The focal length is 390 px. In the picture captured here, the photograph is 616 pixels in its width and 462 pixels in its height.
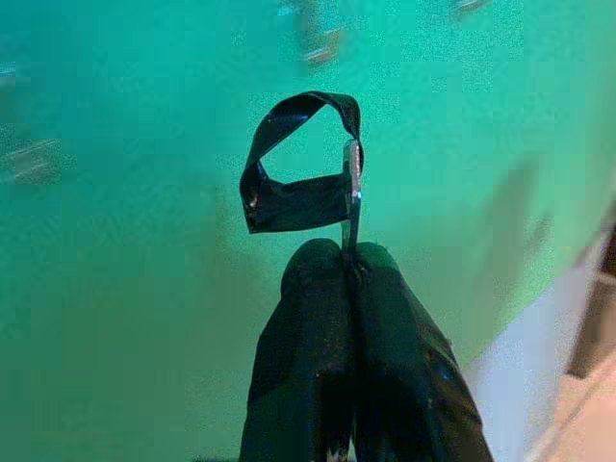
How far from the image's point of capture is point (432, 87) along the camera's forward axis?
174 mm

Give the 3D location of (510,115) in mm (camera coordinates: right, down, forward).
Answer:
(113, -65, 221)

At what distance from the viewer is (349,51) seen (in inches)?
5.50

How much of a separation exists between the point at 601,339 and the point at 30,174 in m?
1.070

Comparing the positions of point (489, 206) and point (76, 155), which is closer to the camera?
point (76, 155)

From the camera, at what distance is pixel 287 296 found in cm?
7.5

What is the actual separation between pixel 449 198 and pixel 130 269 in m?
0.166

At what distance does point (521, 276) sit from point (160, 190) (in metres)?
0.315

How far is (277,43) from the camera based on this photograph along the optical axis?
4.85 inches

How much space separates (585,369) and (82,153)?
1.121 metres

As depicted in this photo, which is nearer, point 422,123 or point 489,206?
point 422,123

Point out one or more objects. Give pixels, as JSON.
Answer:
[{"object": "key", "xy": [351, 197]}]

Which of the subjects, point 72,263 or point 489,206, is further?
point 489,206

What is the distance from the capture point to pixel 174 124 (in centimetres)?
11.5

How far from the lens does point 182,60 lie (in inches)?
4.32

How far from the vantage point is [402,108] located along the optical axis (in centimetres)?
16.8

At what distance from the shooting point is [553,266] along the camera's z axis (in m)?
0.377

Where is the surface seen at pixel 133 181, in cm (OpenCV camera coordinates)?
(-5.2, -1.4, 11.5)
